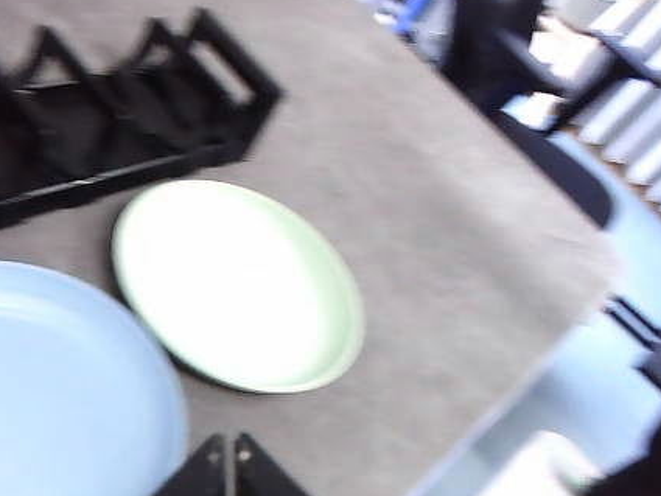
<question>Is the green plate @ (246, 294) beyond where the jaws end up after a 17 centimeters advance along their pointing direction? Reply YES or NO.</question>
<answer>YES.</answer>
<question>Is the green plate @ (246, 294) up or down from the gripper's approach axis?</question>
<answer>Down.</answer>
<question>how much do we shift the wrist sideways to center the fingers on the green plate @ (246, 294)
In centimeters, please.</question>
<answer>1.3 centimeters right.</answer>
